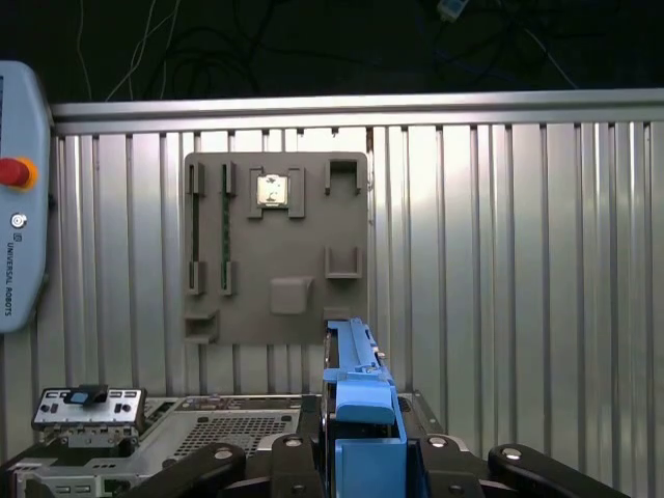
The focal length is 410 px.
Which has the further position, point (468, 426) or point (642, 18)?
point (642, 18)

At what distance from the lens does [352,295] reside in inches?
18.15

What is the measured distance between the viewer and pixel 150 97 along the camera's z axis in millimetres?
1292

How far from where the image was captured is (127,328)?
0.470 meters

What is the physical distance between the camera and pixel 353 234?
459mm

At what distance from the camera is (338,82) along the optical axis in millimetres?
1280

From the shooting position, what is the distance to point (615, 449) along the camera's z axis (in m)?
0.464

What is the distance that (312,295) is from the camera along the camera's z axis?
46.1 centimetres

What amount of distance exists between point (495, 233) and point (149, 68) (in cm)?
125.9

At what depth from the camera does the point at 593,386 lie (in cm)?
46.3

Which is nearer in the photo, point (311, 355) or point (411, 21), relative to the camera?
point (311, 355)

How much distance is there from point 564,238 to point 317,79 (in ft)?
3.351

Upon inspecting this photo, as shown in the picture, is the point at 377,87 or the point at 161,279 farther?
the point at 377,87

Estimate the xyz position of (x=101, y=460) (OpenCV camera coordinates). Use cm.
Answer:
(-18.3, 16.3, 32.1)

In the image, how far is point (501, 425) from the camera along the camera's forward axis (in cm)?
46.5

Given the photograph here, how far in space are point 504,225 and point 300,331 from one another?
0.261 metres

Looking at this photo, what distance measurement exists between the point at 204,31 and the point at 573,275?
1.288m

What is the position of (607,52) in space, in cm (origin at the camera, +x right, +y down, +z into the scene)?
(86.8, -63.8, 127.9)

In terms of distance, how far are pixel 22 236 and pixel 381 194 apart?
392mm

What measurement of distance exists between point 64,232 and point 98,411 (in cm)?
23.4

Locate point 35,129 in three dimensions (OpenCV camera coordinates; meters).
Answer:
(-0.316, -0.134, 0.433)
